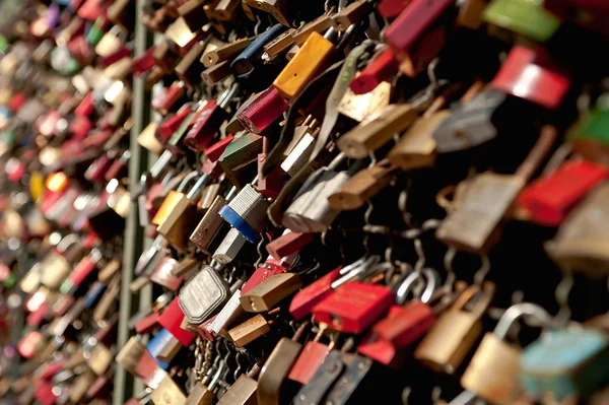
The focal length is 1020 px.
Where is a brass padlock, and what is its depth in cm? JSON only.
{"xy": [455, 332], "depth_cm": 52.1}
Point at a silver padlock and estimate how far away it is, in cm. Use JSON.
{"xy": [316, 200], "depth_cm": 62.5}
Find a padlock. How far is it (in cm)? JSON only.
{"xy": [490, 201], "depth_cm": 50.3}
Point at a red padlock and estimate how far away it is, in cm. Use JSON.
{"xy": [532, 77], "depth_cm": 50.0}
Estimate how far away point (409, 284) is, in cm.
58.9
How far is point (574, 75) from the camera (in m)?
0.51
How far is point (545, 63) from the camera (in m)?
0.50
